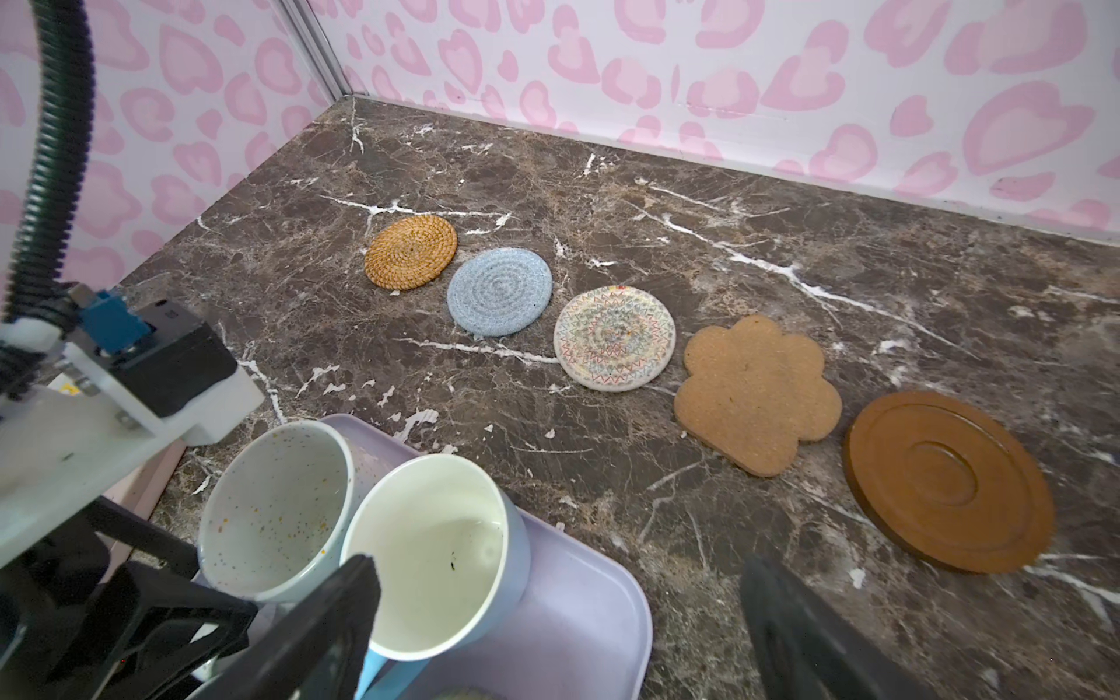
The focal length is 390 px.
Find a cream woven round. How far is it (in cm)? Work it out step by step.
Location: (614, 339)
Opposite edges: (553, 339), (676, 339)
Span in the image = 676 − 553 = 123 px
Real span ≈ 10.7 cm
Distance from the camera = focal length × real span ÷ span in the image = 390 × 10.7 ÷ 123 = 33.9 cm
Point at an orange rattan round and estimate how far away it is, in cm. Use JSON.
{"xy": [410, 251], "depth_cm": 44.3}
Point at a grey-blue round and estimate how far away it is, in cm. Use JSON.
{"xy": [500, 290], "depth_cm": 39.4}
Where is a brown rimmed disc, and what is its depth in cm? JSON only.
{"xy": [948, 482], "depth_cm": 25.8}
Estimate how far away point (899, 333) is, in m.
0.32
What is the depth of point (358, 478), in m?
0.23
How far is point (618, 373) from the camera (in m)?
0.33
